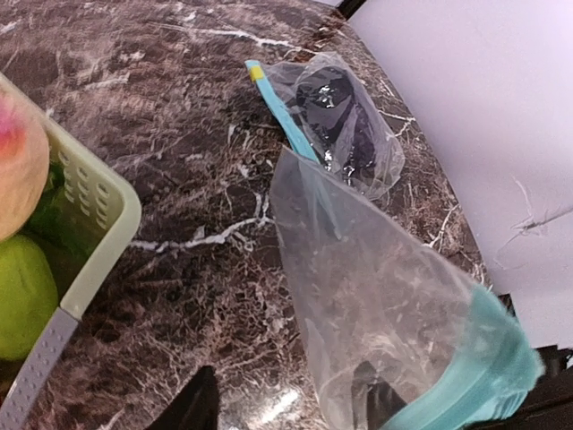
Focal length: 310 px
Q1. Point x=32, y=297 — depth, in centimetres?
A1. ~10.8 centimetres

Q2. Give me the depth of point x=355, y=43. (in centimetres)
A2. ~50.7 centimetres

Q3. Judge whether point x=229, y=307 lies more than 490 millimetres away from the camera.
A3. No

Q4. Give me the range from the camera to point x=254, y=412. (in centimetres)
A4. ~20.2 centimetres

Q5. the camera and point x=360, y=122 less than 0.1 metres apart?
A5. No

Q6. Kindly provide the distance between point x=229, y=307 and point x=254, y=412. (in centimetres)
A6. ~8.6 centimetres

